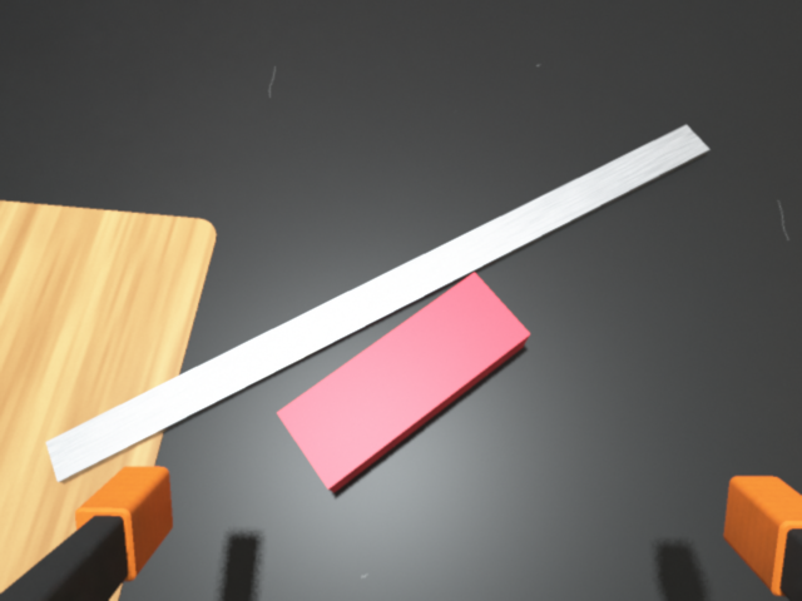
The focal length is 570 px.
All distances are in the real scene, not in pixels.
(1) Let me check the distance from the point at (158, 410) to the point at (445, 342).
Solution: 3.8 in
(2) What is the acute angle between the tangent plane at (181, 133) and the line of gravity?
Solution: 90 deg
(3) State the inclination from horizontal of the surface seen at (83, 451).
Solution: 0 deg
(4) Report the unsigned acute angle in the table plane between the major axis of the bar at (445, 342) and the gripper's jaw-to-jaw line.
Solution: 38 deg
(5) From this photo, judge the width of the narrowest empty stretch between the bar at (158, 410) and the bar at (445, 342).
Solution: 0.2 in
